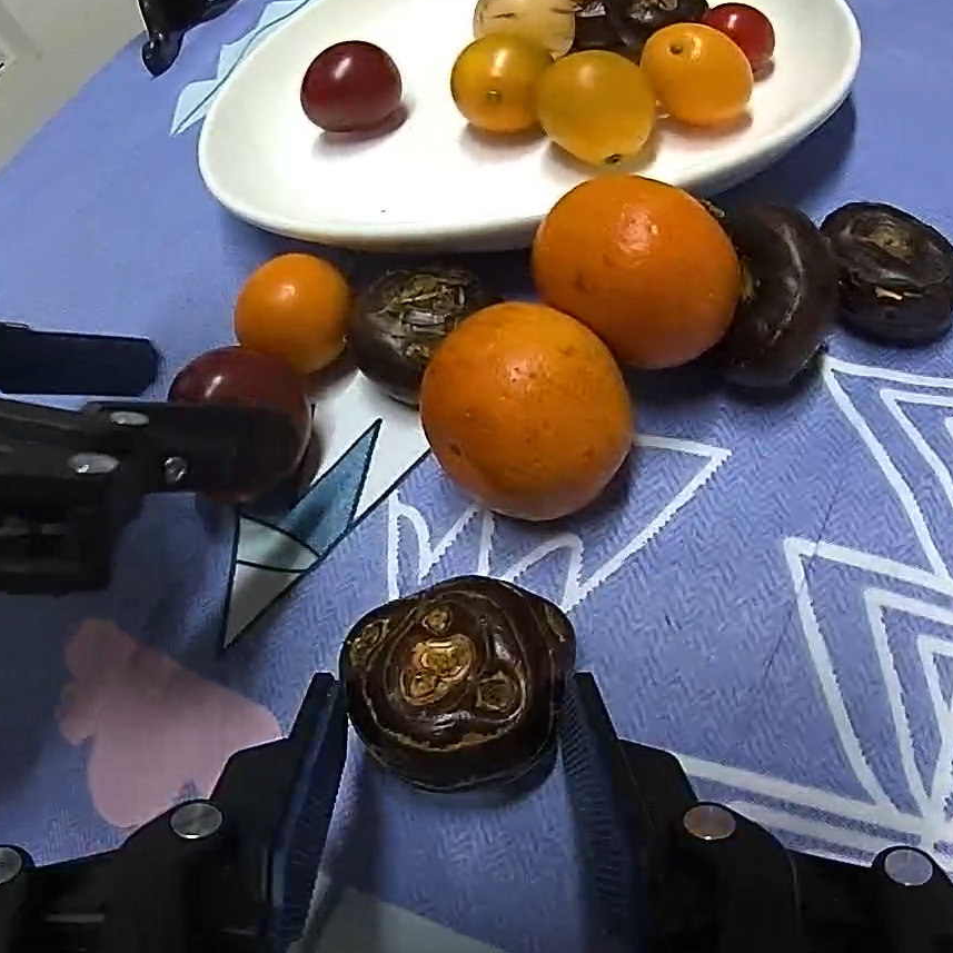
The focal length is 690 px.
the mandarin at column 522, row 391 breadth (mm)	43
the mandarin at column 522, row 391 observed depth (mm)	125
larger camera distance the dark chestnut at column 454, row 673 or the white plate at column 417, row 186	white plate
